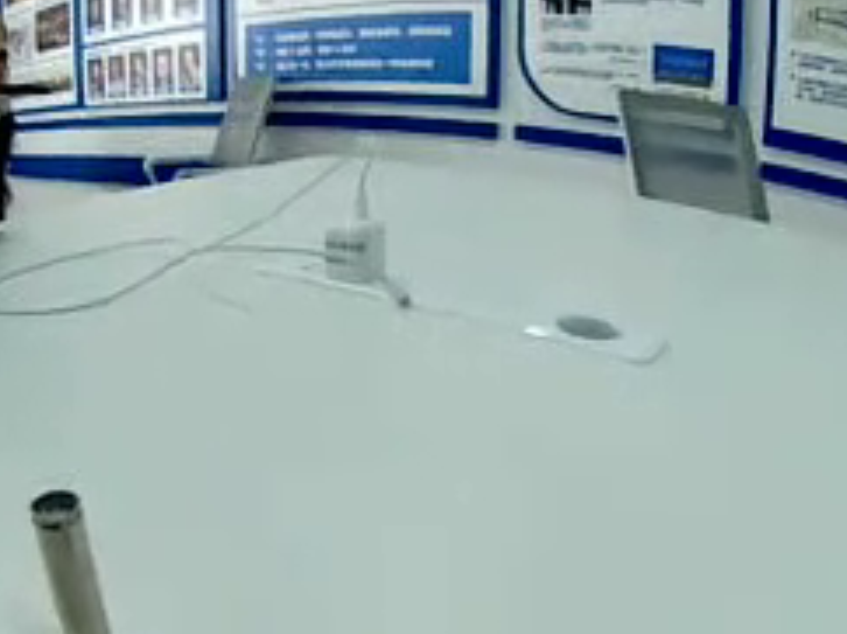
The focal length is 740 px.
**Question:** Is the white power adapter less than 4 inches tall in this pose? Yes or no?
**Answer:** Yes

